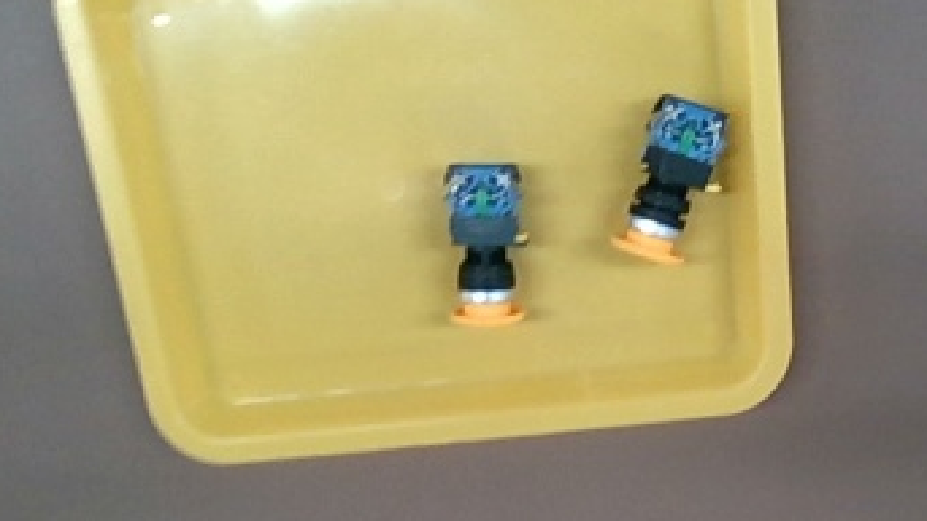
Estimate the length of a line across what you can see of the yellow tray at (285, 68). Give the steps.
Physical size ≈ 33.9 cm
Edge pixels: (100, 200), (780, 128)
Apparent size = √((780 - 100)² + (200 - 128)²) = 684 px
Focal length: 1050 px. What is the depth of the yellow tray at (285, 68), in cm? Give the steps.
Distance from the camera = focal length · physical size / apparent size = 1050 · 33.9 / 684 = 52.0 cm
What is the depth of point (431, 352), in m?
0.563
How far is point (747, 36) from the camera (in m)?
0.500
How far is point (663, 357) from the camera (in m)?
0.563
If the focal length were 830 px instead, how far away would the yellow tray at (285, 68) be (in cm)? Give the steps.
Distance from the camera = focal length · physical size / apparent size = 830 · 33.9 / 684 = 41.1 cm
